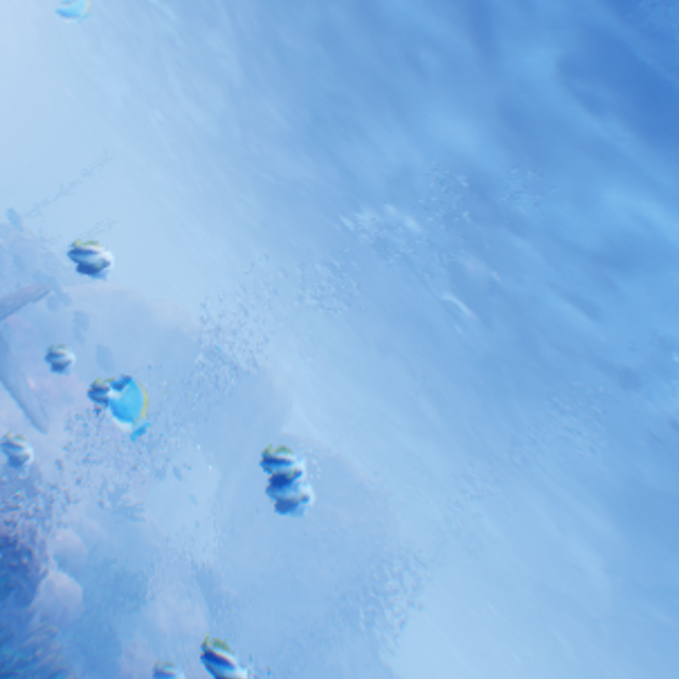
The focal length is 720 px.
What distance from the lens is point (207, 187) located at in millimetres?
36351

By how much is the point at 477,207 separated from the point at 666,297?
4528 mm

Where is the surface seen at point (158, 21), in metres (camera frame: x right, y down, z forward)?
(-7.15, -12.71, 26.30)

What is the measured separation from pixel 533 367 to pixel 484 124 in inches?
309

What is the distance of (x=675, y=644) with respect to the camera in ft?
84.4

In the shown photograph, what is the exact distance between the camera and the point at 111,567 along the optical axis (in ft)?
62.4

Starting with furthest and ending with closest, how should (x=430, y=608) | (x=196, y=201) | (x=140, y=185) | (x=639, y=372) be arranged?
(x=430, y=608) > (x=140, y=185) > (x=196, y=201) > (x=639, y=372)

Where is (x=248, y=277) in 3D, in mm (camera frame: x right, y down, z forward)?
(-5391, -3727, 41624)

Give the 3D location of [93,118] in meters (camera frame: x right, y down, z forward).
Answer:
(-18.90, -16.97, 51.17)

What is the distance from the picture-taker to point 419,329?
25603 millimetres

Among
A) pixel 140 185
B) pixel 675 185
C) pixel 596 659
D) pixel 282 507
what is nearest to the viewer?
pixel 282 507

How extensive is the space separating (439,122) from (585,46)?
15.9 ft

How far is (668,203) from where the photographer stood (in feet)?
42.6

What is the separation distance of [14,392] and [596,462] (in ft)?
50.1

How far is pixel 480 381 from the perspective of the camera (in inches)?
960

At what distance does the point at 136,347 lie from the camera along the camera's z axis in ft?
94.2

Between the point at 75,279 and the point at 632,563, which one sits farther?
the point at 75,279

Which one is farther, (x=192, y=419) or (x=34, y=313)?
(x=192, y=419)

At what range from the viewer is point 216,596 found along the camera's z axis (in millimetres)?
23704

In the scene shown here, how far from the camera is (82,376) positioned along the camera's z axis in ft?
88.8

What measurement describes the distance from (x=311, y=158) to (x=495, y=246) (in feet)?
25.6

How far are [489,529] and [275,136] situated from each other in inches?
761

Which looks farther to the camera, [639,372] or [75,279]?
[75,279]
